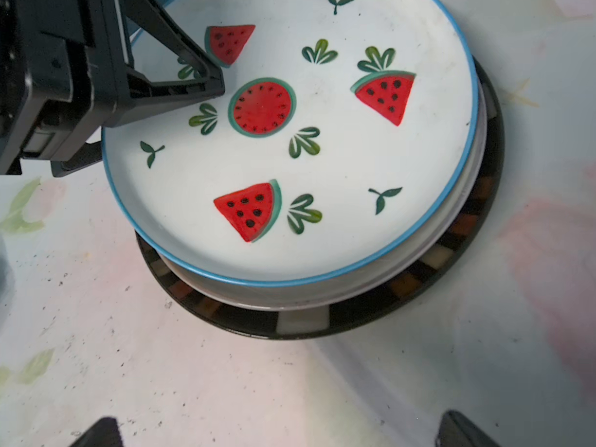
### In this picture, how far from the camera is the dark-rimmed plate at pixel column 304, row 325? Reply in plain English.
Seen from the camera, the dark-rimmed plate at pixel column 304, row 325 lies at a depth of 158 millimeters.

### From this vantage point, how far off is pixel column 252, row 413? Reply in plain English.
The photo places pixel column 252, row 413 at a depth of 169 millimeters.

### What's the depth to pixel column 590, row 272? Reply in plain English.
The camera sees pixel column 590, row 272 at a depth of 168 millimeters.

